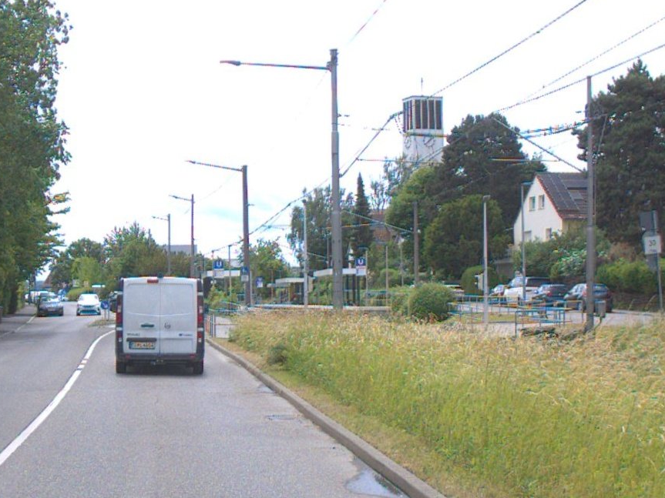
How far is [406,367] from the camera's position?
58.9 ft

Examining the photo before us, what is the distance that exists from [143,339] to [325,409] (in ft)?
28.6

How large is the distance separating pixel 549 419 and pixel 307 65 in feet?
105

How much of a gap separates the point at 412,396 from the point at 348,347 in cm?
619

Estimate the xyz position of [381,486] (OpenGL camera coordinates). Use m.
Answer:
(0.41, -1.90, -10.47)

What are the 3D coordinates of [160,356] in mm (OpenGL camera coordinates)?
(-3391, -2023, -24336)

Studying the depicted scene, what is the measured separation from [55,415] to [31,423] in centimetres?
120

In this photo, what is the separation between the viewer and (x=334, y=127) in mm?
40931

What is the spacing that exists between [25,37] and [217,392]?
34.3 m

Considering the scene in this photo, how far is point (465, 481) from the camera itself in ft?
32.2

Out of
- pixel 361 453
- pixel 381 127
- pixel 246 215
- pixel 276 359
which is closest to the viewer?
pixel 361 453

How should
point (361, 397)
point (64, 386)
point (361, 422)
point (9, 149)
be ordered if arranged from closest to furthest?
point (361, 422) < point (361, 397) < point (64, 386) < point (9, 149)

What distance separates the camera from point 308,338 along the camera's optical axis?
75.4 feet

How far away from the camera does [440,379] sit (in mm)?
14645

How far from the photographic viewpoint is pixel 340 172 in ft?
134

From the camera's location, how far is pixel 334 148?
40.9m

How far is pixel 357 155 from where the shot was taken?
41049 mm

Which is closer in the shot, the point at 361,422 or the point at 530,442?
the point at 530,442

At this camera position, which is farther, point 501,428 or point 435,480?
point 501,428

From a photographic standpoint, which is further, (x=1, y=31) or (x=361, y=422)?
(x=1, y=31)

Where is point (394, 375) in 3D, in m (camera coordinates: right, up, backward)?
(0.79, -1.54, -15.99)

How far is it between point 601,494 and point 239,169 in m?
68.1

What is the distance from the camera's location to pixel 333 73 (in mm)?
41076
